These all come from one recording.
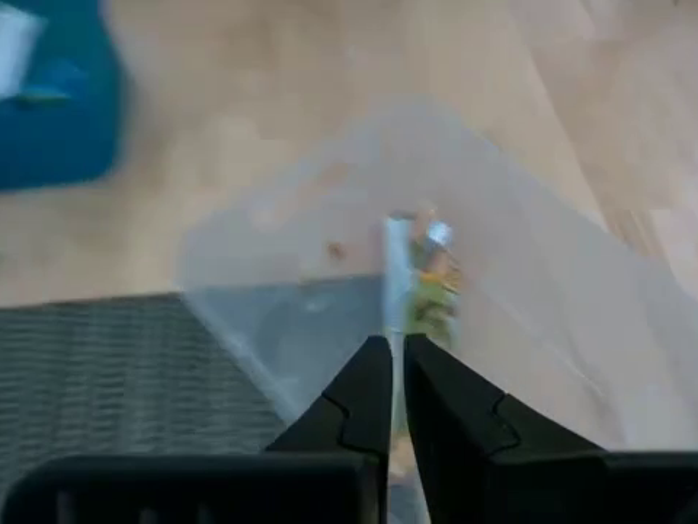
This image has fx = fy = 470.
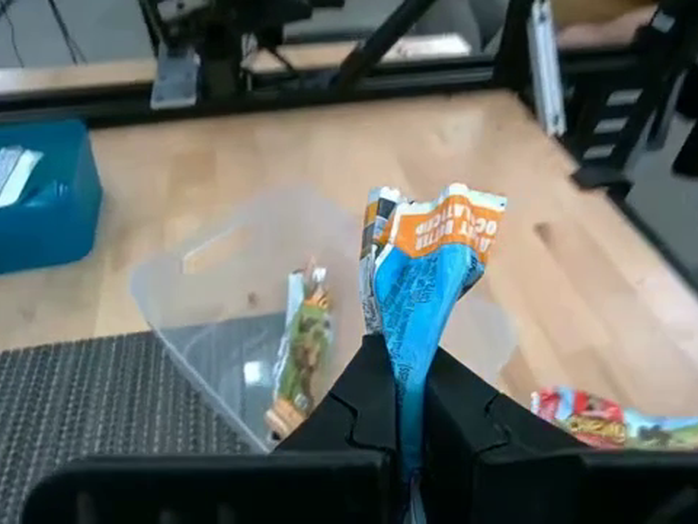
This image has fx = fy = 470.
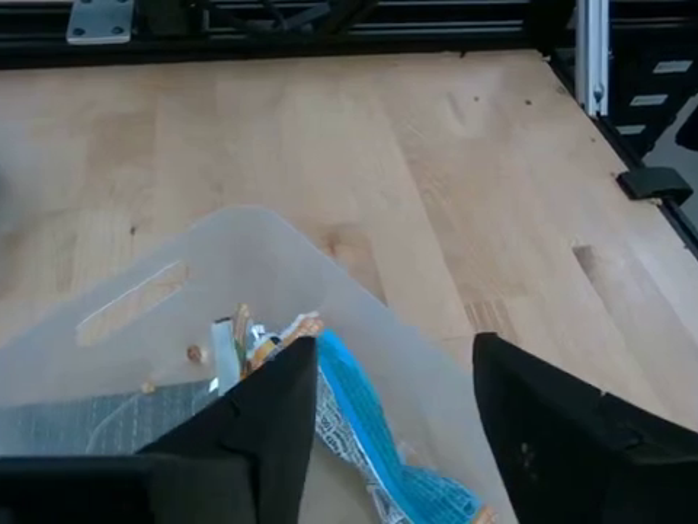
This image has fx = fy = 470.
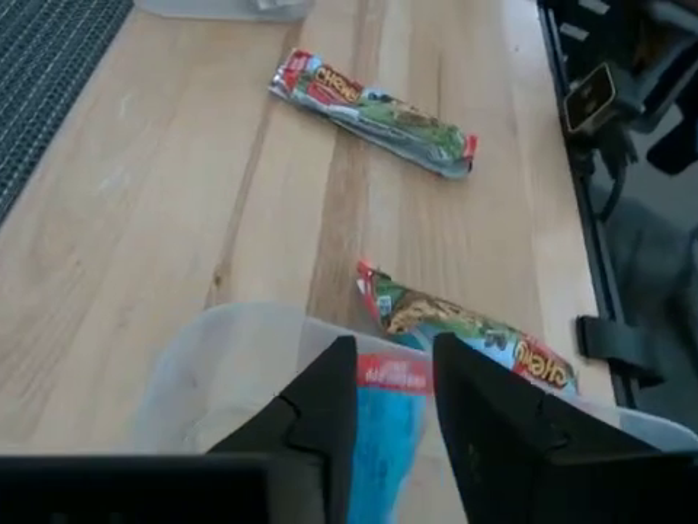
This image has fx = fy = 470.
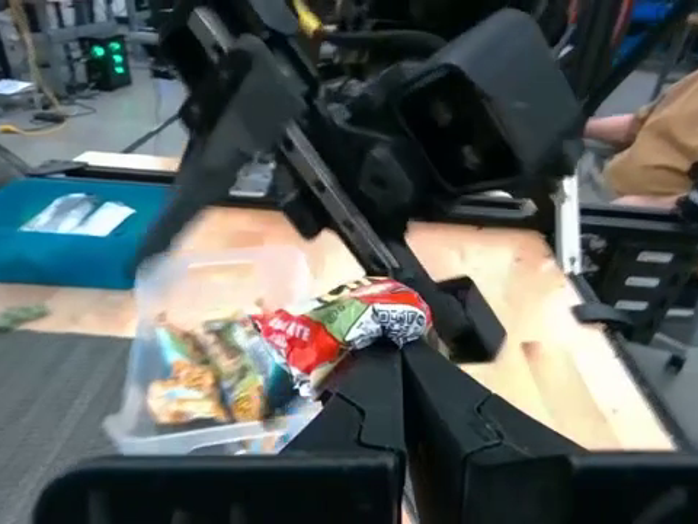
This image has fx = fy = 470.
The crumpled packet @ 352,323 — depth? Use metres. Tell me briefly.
The depth is 0.100 m.
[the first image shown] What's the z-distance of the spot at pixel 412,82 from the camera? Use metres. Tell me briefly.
I'd say 0.336 m.
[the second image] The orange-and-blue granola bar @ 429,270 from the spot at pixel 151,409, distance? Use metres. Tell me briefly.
About 0.272 m.
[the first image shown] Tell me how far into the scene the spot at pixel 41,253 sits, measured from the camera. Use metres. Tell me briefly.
Somewhere near 0.270 m.
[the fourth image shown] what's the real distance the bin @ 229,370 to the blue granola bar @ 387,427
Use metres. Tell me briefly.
Straight line: 0.094 m.
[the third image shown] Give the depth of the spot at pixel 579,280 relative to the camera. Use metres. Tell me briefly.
Its depth is about 0.318 m.
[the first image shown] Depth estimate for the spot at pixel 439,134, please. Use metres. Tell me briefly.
About 0.313 m from the camera.
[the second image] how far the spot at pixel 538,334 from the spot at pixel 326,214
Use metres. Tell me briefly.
It's about 0.182 m.
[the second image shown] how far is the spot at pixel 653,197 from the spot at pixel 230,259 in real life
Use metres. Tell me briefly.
approx 1.439 m
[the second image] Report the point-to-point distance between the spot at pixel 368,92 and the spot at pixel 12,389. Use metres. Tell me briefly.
Roughly 0.471 m.
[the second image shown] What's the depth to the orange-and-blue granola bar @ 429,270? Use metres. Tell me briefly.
I'd say 0.095 m.
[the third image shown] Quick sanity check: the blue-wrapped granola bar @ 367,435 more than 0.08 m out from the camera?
yep
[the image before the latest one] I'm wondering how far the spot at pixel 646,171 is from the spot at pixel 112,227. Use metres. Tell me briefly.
It's about 1.647 m.
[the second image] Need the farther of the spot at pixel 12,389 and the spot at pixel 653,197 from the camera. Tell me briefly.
The spot at pixel 653,197 is the farther one.
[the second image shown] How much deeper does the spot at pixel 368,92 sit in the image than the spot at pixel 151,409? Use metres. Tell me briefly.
The gap is 0.276 m.
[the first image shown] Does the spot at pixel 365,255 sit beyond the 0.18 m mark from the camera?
yep
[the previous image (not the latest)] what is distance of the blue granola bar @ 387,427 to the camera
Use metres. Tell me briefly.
Estimated at 0.137 m.
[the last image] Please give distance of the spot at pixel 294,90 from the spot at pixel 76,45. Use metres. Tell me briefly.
About 5.230 m, straight-line.
